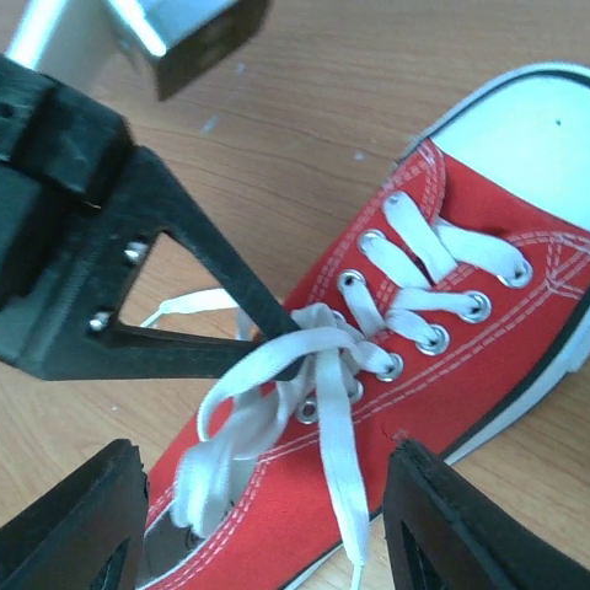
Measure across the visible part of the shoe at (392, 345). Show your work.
True size ≈ 8.2 cm
Endpoints: (307, 275), (497, 432)
Size in the image = √((497 - 307)² + (432 - 275)²) = 246 px
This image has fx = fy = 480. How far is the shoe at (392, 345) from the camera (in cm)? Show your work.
Distance from the camera = focal length × true size / size in the image = 480 × 8.2 / 246 = 16.0 cm
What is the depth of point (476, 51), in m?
0.22
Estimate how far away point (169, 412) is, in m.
0.24
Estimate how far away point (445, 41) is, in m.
0.23
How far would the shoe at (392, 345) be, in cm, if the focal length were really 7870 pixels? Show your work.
Distance from the camera = focal length × true size / size in the image = 7870 × 8.2 / 246 = 262.3 cm
